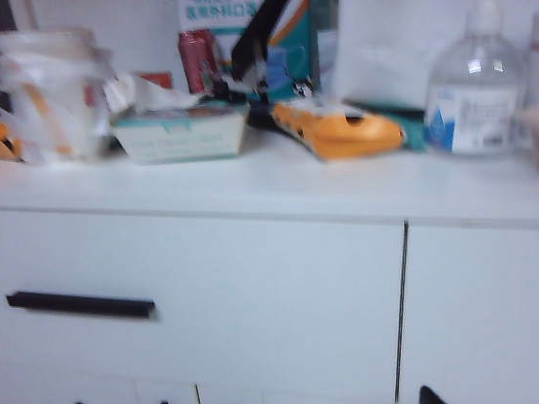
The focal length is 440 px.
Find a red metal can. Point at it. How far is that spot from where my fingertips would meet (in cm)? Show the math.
Where the fingertips would meet: at (253, 403), depth: about 9.6 cm
Red metal can: at (197, 44), depth: about 71.4 cm
Forward = object depth - fingertip depth = 71.4 - 9.6 = 61.8 cm
Right of the fingertips: about -14.8 cm
Down from the fingertips: about -33.9 cm
Distance = sqrt(forward^2 + right^2 + down^2) = sqrt(61.8^2 + (-14.8)^2 + (-33.9)^2) = 72.0 cm
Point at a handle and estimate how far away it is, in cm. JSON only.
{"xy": [38, 301], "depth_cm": 41.1}
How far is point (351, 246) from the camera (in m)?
0.348
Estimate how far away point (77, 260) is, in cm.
40.0
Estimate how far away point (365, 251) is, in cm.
34.8
